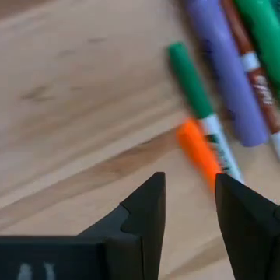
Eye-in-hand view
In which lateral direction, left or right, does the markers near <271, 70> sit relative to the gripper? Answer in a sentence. With the gripper as reference, the markers near <271, 70> sit to the right.
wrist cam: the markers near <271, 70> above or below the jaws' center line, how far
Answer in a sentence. According to the wrist camera, the markers near <271, 70> sit relative to the claw's center line at 0.044 metres up.
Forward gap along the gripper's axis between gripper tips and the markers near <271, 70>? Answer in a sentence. Projected onto the approach axis, the distance from the fingertips to the markers near <271, 70> comes to 0.076 metres.
